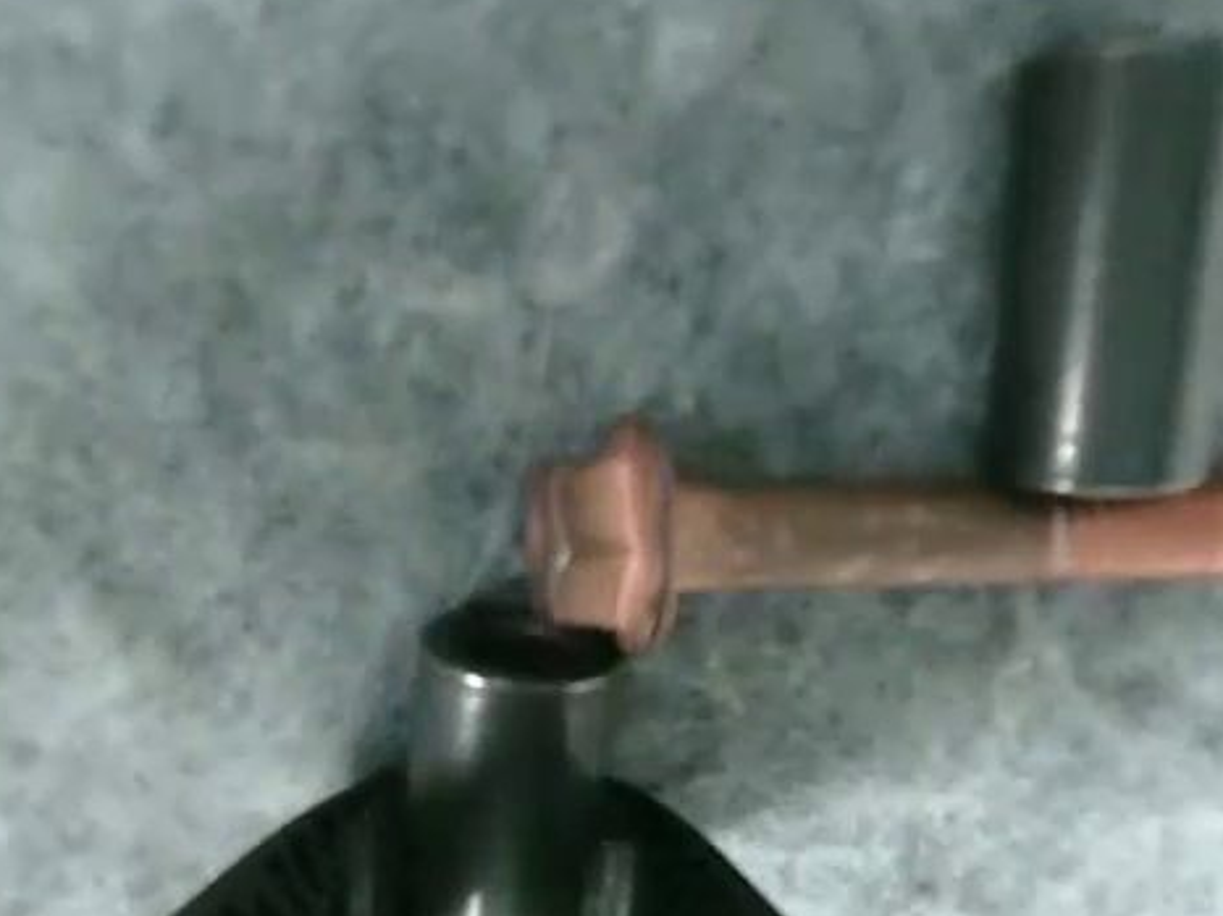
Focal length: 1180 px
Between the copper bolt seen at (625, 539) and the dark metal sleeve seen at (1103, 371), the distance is 47 mm.
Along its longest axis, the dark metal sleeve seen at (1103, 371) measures 40 mm.
